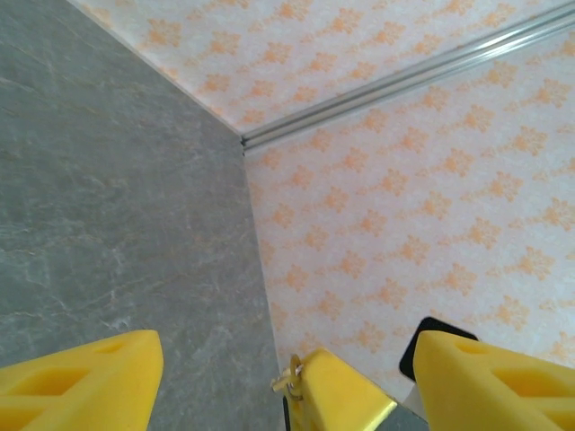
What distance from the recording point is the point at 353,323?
69.1 centimetres

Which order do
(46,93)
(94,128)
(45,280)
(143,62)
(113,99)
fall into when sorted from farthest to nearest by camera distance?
1. (143,62)
2. (113,99)
3. (94,128)
4. (46,93)
5. (45,280)

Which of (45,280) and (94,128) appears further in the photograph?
(94,128)

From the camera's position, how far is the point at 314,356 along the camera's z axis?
156mm

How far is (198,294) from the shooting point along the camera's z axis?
0.482 meters

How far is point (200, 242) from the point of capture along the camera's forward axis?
52.1 centimetres

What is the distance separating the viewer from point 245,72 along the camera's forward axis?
0.640 meters

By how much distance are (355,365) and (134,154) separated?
1.775 ft

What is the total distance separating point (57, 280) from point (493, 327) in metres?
0.647

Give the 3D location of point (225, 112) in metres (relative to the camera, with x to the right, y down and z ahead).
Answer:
(-0.120, -0.218, 0.741)

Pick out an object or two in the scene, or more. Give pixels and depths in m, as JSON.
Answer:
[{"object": "tiny pale key", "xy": [293, 381], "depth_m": 0.157}]

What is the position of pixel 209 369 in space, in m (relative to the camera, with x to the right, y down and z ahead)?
(-0.096, 0.200, 0.458)

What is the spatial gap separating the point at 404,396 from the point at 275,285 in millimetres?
324

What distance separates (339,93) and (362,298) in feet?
1.419

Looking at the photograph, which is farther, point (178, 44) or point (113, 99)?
point (178, 44)

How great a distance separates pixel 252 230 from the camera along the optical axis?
702mm

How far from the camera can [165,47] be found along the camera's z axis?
1.788ft

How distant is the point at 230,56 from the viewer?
593mm
